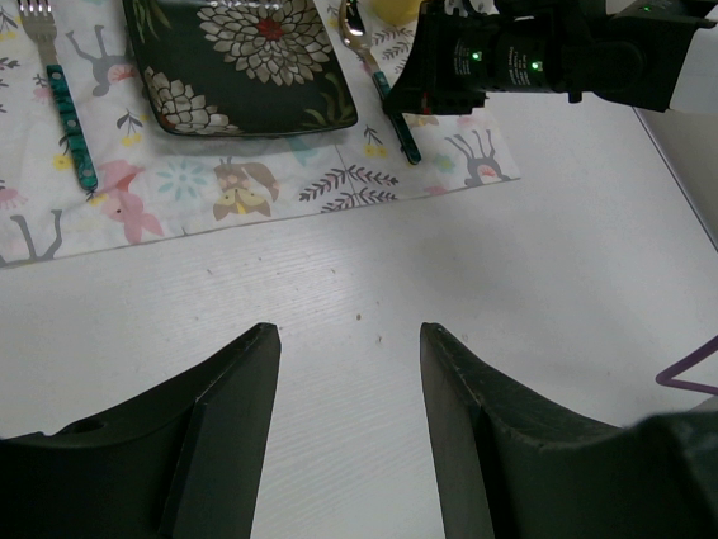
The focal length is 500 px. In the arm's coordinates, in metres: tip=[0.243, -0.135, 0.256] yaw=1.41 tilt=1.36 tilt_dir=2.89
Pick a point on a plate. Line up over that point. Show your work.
Plate: at (234, 53)
Going straight down, the gripper lands at: (230, 441)
Error right in the picture ≈ -0.040 m
Error up in the picture ≈ 0.358 m
Picture right, in the arm's axes = (cos(yaw), sin(yaw)) = (cos(1.41), sin(1.41)) = (0.160, 0.987)
Picture up, in the arm's axes = (-sin(yaw), cos(yaw)) = (-0.987, 0.160)
Move = error right × picture right + error up × picture up = -0.040 × (0.160, 0.987) + 0.358 × (-0.987, 0.160) = (-0.360, 0.018) m
New position = tip + move = (0.243, -0.135) + (-0.360, 0.018) = (-0.117, -0.117) m
Length of the move = √((-0.360)² + 0.018²) = 0.360 m
Lined up already (within 0.02 m)? 0.360 ≥ 0.02, so no
